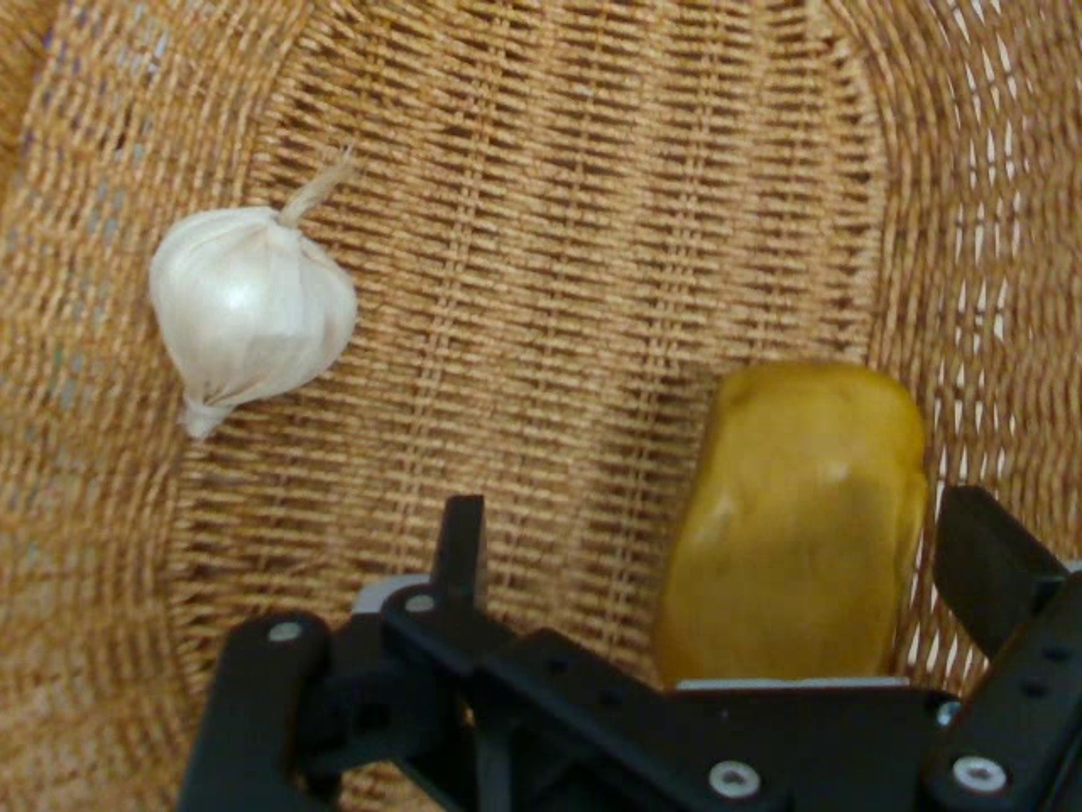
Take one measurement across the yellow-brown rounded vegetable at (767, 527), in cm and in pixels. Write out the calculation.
True span ≈ 4.8 cm
Edge pixels: (687, 509), (914, 560)
Span in pixels = √((914 - 687)² + (560 - 509)²) = 233 px
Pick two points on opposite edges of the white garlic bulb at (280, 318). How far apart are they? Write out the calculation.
True span ≈ 4.4 cm
Edge pixels: (233, 208), (308, 382)
Span in pixels = √((308 - 233)² + (382 - 208)²) = 189 px
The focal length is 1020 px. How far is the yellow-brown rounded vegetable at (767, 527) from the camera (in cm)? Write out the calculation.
Depth = focal length · true span / span in pixels = 1020 · 4.8 / 233 = 21.0 cm
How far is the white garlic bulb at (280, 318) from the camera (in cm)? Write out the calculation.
Depth = focal length · true span / span in pixels = 1020 · 4.4 / 189 = 23.7 cm
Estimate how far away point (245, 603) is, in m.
0.263
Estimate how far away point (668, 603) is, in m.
0.220
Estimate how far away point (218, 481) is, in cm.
27.0
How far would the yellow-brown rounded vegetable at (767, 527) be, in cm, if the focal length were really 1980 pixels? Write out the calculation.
Depth = focal length · true span / span in pixels = 1980 · 4.8 / 233 = 40.8 cm
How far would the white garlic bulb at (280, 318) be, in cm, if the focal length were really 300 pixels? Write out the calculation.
Depth = focal length · true span / span in pixels = 300 · 4.4 / 189 = 7.0 cm
